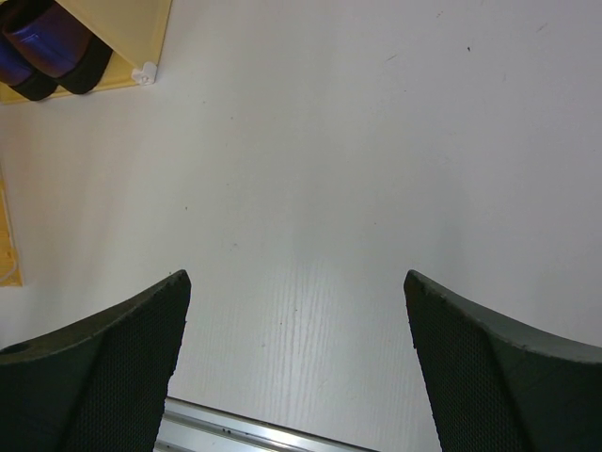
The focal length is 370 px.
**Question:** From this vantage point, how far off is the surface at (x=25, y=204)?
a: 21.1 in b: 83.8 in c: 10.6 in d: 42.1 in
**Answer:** a

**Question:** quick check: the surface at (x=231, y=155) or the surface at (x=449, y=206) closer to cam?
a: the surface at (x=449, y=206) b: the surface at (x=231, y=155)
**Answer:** a

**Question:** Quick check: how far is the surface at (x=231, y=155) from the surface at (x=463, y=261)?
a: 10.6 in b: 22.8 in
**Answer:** a

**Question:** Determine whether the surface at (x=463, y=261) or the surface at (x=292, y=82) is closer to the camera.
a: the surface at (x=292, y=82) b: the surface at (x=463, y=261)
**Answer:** b

